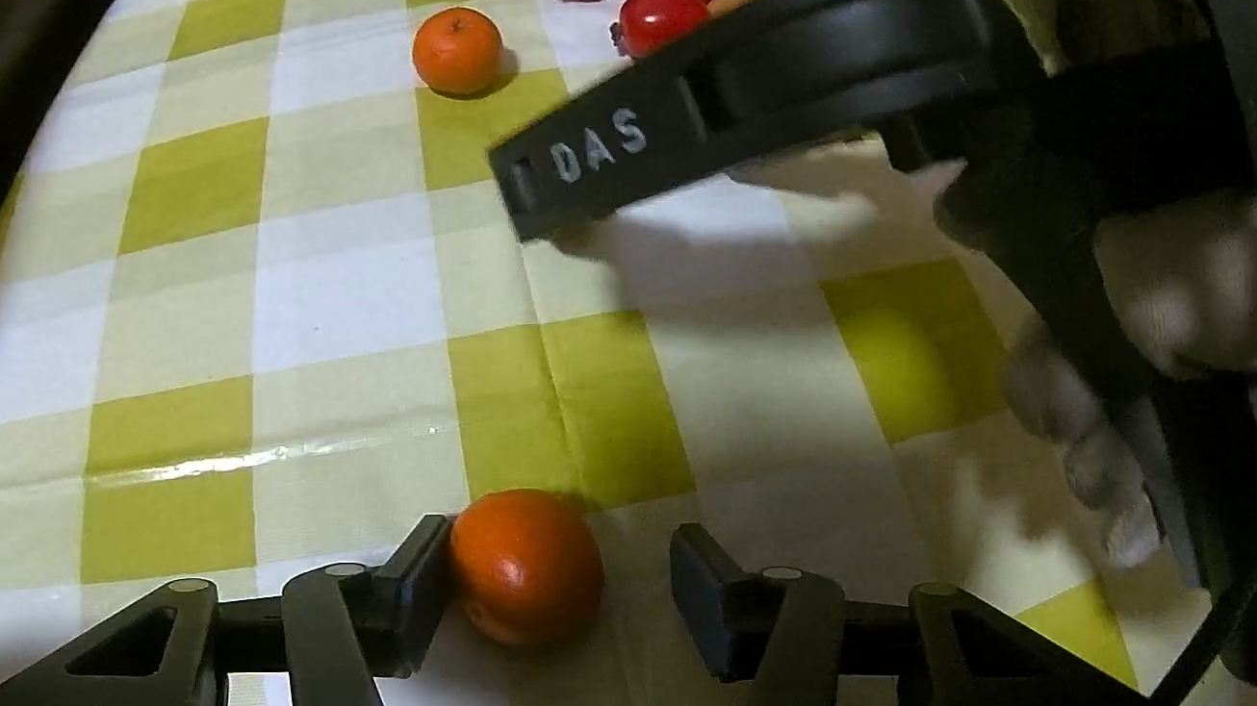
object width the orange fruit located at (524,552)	0.030 m.
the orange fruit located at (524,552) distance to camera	0.138 m.
